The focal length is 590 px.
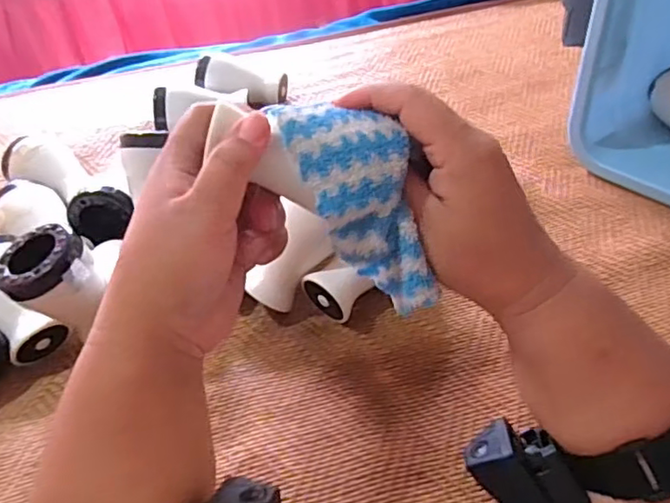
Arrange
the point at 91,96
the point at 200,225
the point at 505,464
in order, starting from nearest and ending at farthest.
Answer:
1. the point at 200,225
2. the point at 505,464
3. the point at 91,96

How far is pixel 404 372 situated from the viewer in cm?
41.3

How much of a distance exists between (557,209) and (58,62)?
3.527 feet

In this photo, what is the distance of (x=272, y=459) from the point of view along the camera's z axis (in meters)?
0.375

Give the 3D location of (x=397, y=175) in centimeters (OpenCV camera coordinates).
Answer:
(3.1, -3.7, 28.5)

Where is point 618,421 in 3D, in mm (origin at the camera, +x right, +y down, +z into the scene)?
(136, 81, 285)

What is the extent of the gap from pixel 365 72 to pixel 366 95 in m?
0.421

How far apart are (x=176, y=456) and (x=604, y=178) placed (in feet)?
1.462

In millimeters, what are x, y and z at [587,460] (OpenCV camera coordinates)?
(126, 103, 300)

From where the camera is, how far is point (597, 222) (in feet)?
1.635

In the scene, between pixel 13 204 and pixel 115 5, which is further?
pixel 115 5

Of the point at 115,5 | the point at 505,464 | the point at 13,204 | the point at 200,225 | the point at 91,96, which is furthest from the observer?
the point at 115,5

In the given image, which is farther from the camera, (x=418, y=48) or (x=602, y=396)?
(x=418, y=48)

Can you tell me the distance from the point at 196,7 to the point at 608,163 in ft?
3.249

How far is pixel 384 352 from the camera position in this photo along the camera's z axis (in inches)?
16.89

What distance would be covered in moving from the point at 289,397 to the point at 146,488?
0.138 m

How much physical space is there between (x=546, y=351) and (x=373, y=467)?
0.135 meters

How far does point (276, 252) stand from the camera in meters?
0.331

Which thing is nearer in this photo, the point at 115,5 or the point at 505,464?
the point at 505,464

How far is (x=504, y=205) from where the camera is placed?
0.921ft

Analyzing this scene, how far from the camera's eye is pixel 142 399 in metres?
0.281

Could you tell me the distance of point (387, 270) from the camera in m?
0.327

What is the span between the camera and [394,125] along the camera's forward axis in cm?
29.0
